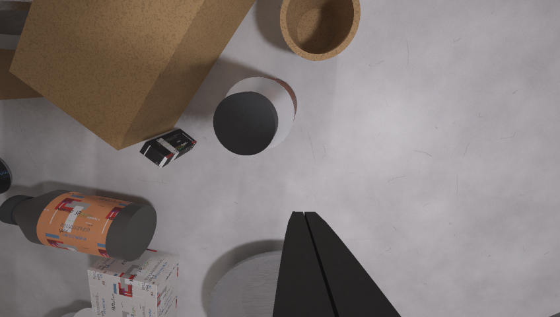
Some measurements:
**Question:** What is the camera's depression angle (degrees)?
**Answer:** ~71°

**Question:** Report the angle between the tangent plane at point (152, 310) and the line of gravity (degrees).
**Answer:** ~90°

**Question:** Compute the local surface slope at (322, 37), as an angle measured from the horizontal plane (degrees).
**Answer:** ~0°

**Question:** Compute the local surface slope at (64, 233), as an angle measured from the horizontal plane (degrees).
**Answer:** ~14°

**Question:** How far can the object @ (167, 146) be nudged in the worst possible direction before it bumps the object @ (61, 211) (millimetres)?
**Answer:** ~72 millimeters

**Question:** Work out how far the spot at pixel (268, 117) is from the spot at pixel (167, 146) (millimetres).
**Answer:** ~123 millimeters

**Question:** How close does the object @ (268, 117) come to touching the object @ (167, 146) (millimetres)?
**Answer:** ~62 millimeters

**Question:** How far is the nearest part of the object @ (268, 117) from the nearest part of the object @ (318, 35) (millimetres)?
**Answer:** ~21 millimeters

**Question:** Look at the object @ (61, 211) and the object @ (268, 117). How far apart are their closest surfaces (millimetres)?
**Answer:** ~142 millimeters

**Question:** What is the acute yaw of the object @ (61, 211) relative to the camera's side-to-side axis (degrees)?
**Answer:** ~8°

